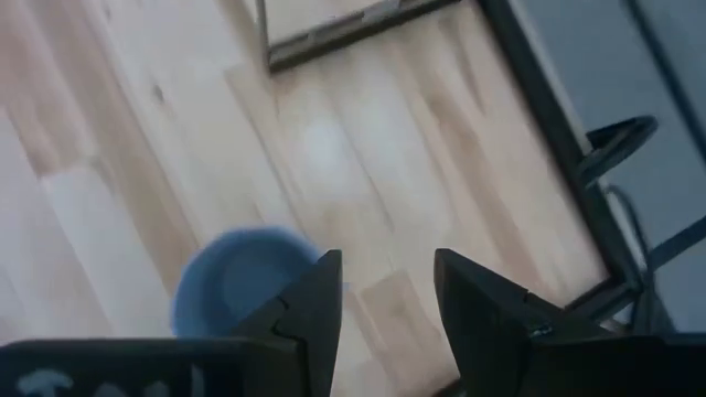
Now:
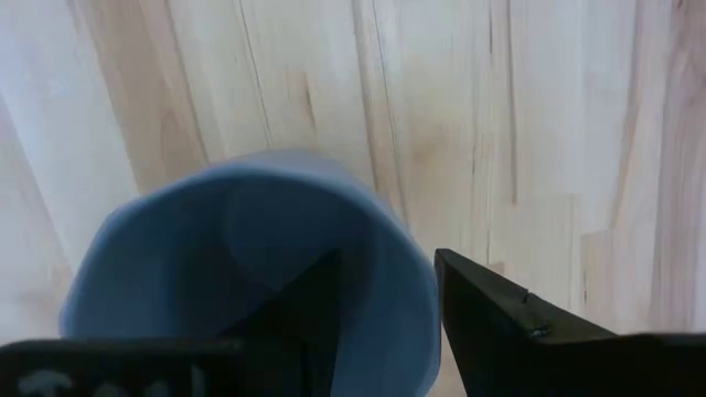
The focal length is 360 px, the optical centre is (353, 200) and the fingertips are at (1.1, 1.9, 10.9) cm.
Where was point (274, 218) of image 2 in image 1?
[250, 273]
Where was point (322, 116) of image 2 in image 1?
[265, 214]
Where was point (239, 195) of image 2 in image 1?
[231, 264]
